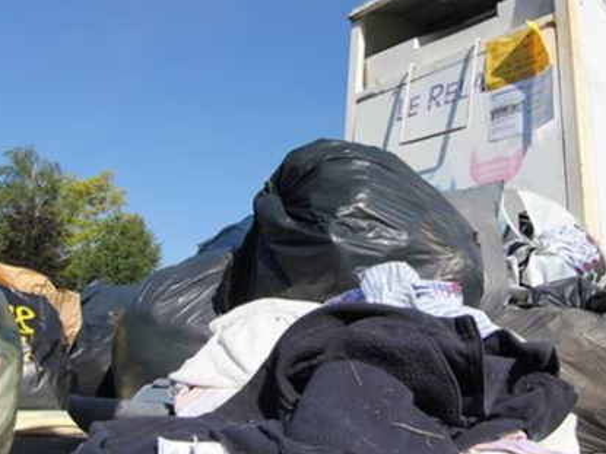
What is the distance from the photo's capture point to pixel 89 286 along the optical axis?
14.5 feet

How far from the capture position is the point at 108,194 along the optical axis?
29.0 m

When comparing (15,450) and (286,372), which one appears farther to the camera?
(15,450)

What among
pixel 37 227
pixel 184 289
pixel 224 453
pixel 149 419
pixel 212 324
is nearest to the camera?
pixel 224 453

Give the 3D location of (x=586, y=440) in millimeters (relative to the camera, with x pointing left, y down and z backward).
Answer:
(-893, 673, -2099)

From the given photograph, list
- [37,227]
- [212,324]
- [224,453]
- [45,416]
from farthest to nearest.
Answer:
[37,227]
[45,416]
[212,324]
[224,453]

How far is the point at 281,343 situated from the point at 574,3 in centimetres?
267

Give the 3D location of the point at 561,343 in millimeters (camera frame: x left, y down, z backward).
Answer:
(-828, 376, -2133)

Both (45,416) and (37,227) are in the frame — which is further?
(37,227)

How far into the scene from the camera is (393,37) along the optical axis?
4708mm

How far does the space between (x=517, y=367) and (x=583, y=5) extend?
8.09 feet

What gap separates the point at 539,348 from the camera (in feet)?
5.32

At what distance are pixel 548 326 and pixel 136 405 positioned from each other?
130 cm

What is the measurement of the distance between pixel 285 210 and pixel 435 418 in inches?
44.9

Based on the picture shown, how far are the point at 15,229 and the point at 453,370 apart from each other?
1219 centimetres

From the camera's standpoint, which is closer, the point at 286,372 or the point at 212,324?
the point at 286,372

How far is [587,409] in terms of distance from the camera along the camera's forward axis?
2078 millimetres

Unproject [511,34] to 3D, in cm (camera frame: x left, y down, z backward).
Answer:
(-113, -104, -357)

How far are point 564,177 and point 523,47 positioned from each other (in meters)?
0.75

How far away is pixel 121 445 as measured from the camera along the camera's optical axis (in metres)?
1.25

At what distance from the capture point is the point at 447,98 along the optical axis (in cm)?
378

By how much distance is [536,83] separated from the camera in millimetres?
3332

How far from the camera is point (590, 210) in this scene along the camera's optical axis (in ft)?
10.2
